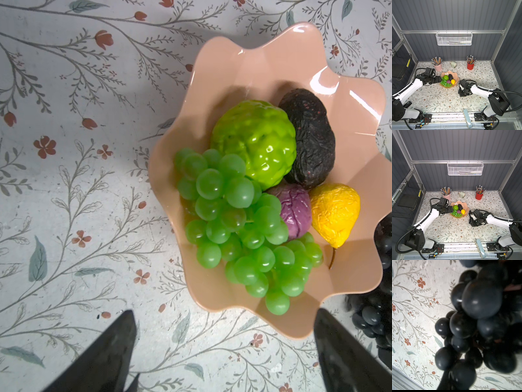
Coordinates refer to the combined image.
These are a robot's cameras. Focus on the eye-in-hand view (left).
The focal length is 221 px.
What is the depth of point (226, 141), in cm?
17.9
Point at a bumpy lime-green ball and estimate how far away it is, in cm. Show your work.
Position in the image: (256, 142)
Opposite edges: (226, 112), (291, 164)
Span in the image = √((291 − 226)² + (164 − 112)²) = 83 px
True span ≈ 6.8 cm
Depth = focal length × true span ÷ span in the image = 221 × 6.8 ÷ 83 = 18.1 cm
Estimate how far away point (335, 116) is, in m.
0.244
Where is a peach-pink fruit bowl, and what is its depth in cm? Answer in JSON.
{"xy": [266, 61], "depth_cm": 20.2}
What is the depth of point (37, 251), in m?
0.185
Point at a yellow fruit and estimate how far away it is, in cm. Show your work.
Position in the image: (334, 214)
Opposite edges: (333, 183), (339, 247)
Span in the image = √((339 − 333)² + (247 − 183)²) = 64 px
True span ≈ 6.3 cm
Depth = focal length × true span ÷ span in the image = 221 × 6.3 ÷ 64 = 21.8 cm
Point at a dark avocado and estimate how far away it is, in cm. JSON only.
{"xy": [310, 136], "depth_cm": 20.2}
